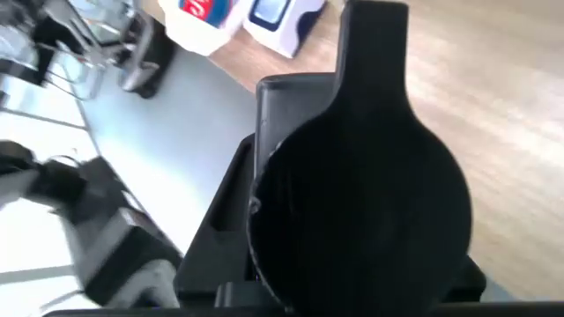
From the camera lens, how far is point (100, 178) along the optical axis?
0.556 meters

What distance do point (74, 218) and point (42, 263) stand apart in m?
1.700

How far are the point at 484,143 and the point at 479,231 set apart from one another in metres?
0.090

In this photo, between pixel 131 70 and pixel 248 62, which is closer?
pixel 248 62

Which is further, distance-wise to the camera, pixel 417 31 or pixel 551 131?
pixel 417 31

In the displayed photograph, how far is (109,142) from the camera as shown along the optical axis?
2501 millimetres

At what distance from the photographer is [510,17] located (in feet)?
1.026

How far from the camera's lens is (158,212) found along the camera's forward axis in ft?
6.091

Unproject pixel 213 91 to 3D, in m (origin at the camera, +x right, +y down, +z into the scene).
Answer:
(-0.430, -0.421, 1.837)

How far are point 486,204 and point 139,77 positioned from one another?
219.5 cm

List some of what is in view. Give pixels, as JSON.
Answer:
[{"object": "dark box", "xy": [286, 114]}]

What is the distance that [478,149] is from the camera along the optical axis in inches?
11.98

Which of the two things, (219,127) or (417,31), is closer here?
(417,31)

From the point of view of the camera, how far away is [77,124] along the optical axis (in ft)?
9.281

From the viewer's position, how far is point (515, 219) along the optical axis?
0.900ft

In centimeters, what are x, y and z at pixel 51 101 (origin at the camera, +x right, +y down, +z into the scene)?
(-231.3, -55.9, 288.2)

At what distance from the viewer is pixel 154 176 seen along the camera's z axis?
1.981m

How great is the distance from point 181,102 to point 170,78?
0.983 feet
